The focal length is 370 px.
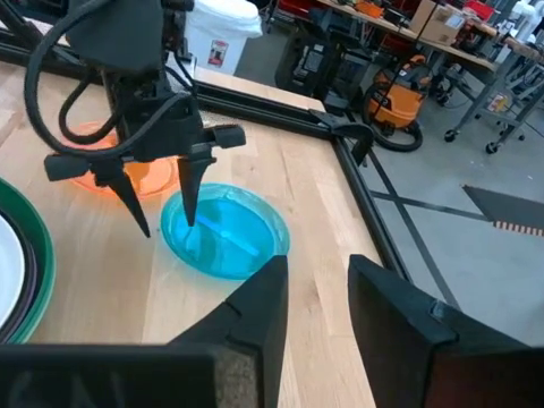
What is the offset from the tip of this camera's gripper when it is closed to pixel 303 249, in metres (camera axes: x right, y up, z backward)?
(0.027, -0.039, -0.357)

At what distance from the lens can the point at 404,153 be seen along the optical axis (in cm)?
287.8

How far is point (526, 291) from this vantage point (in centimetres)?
201.6

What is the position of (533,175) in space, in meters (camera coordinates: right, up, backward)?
(2.510, 0.278, -3.449)

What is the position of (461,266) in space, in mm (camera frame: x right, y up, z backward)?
(1054, -349, -2006)

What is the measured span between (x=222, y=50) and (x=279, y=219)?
7.009 ft

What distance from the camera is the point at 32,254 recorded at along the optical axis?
0.29 meters

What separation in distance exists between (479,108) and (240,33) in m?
2.49

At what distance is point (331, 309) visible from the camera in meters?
0.41

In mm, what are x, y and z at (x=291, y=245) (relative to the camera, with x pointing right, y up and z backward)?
(25, -53, -466)

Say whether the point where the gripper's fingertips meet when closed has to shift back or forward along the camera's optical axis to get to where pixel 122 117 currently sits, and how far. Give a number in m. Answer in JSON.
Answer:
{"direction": "forward", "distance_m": 0.202}

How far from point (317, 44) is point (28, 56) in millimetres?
2494

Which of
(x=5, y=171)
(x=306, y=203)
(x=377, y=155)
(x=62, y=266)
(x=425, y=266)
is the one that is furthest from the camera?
(x=377, y=155)

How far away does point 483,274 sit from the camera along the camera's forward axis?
2.02 m

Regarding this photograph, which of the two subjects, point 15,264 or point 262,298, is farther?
point 15,264

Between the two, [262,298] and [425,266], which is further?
[425,266]

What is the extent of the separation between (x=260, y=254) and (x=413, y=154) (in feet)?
9.08

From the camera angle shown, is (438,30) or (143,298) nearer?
(143,298)

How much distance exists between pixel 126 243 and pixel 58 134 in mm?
201

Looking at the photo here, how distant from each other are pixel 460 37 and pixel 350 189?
3194 millimetres

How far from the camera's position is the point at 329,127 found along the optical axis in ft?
2.35

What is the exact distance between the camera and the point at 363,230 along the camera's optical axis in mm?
538

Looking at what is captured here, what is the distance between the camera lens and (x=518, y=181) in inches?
125.55

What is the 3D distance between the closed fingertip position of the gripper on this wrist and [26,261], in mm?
269

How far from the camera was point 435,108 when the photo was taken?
401.0cm

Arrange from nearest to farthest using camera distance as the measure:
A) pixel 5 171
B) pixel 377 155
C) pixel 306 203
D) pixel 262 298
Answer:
pixel 262 298 < pixel 5 171 < pixel 306 203 < pixel 377 155

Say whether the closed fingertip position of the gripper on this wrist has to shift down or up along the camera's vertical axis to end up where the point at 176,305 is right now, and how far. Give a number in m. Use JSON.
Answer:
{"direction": "down", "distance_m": 0.077}
